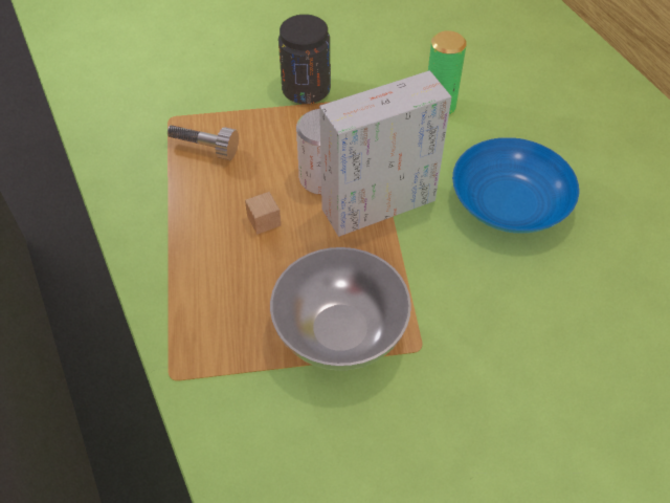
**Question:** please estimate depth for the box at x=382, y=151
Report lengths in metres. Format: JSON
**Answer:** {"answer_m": 0.991}

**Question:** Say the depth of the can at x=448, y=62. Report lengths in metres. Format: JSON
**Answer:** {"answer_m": 1.151}

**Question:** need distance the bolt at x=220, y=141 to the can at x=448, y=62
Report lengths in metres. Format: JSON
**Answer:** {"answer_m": 0.364}

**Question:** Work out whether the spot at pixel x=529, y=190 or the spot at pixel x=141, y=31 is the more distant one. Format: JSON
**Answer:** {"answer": "spot at pixel x=141, y=31"}

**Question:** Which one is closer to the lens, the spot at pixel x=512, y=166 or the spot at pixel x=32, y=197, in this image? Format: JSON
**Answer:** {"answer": "spot at pixel x=512, y=166"}

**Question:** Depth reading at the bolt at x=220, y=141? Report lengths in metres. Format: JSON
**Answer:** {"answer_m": 1.148}

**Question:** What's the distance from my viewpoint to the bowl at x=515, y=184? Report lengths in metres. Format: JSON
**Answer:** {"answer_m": 1.148}

